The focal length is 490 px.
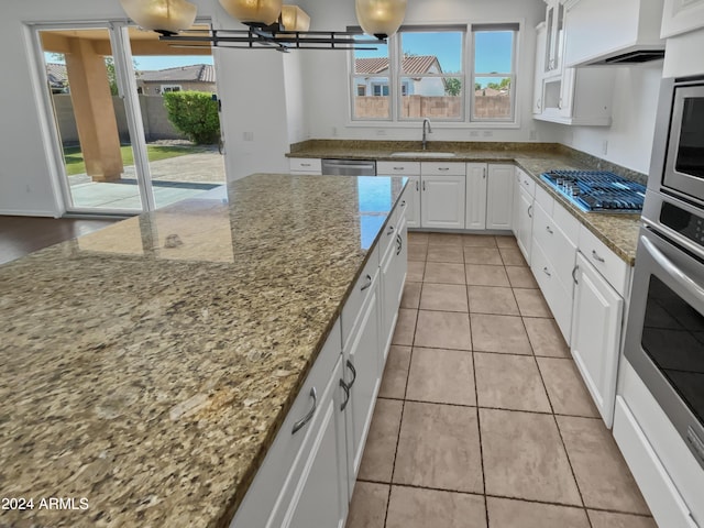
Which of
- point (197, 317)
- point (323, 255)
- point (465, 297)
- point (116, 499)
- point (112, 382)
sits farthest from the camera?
point (465, 297)

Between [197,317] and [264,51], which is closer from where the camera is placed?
[197,317]

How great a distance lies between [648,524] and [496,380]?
0.97m

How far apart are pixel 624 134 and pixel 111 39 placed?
18.4ft

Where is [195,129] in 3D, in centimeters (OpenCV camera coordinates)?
(-197, -170, 612)

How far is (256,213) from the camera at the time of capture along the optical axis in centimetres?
231

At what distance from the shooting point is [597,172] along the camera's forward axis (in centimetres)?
353

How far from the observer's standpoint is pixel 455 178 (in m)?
5.06

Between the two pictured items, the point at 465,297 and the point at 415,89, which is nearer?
the point at 465,297

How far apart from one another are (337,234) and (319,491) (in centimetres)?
100

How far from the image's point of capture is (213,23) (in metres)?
5.36

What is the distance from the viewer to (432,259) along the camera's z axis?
454cm

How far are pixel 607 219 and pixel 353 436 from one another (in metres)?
1.53

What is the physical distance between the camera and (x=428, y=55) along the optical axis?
219 inches

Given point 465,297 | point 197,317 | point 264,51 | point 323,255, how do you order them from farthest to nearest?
point 264,51 > point 465,297 > point 323,255 > point 197,317

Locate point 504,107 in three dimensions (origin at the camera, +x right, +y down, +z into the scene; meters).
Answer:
(1.73, -1.78, 5.51)

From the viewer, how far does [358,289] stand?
162cm

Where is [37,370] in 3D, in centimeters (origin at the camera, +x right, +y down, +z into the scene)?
(-62, 21, 95)

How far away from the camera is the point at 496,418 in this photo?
2.24 meters

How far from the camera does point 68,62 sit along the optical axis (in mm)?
6098

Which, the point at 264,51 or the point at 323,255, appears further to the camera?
the point at 264,51

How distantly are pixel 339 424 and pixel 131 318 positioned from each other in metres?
0.61

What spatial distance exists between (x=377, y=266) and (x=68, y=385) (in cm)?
135
